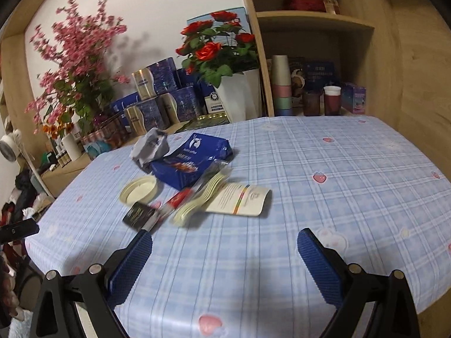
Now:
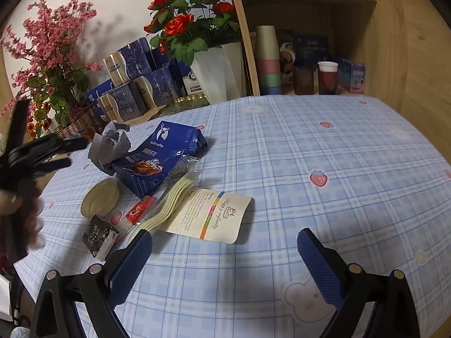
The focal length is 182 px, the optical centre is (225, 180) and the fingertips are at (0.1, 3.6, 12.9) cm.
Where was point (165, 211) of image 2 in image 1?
[205, 196]
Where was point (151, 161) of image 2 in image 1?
[187, 163]
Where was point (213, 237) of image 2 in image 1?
[243, 212]
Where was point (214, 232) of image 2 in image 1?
[244, 208]
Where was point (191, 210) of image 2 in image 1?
[225, 195]
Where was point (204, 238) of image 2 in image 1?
[236, 213]
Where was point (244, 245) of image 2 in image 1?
[265, 219]
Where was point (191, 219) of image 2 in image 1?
[226, 201]
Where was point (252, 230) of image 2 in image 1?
[271, 209]
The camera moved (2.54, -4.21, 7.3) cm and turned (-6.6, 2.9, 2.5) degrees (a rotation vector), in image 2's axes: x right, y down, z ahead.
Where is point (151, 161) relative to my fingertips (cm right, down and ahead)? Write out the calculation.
In image 1: (187, 163)
Lens distortion: too large to triangulate
Depth: about 29.8 cm
Right of the camera: about -12.9 cm
Down from the camera: about -3.4 cm
Offset = (right, down, depth) - fingertips = (-12.9, -3.4, 29.8) - (0.1, 3.6, 12.9) = (-13.0, -7.0, 16.9) cm
Between the fingers? no
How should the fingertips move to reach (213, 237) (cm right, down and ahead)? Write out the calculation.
In image 1: (243, 212)
Lens distortion: small
With the camera's turn undone = (243, 212) rotated by (6.6, -2.9, -2.5) degrees = (234, 190)
Disparity in y = 190 - 237 = -47 px
Pixels from centre = 190 - 180 = 10 px
Depth = (focal length * move down - pixels from centre * move ahead) / disparity = (182 * (-4.21) - 10 * 7.3) / (-47) = (-766.22 - 73) / (-47) = -839.22 / (-47) = 17.9 cm
Right of the camera: about -1.2 cm
Down from the camera: about 5.8 cm
Offset = (right, down, depth) - fingertips = (-1.2, 5.8, 17.9) - (0.1, 3.6, 12.9) = (-1.3, 2.2, 5.0) cm
Between the fingers? no
